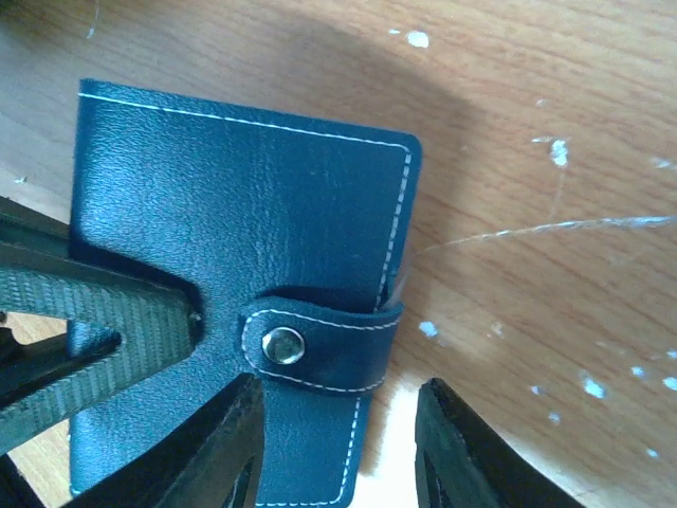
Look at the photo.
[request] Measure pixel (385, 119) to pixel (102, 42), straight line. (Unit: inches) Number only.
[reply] 5.4
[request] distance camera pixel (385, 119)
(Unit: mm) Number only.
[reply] 119
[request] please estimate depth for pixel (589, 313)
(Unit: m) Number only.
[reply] 0.098
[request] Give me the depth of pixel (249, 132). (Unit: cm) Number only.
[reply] 8.4
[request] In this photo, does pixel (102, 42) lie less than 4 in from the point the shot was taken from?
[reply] no
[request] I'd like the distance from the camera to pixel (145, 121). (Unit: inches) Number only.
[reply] 3.3
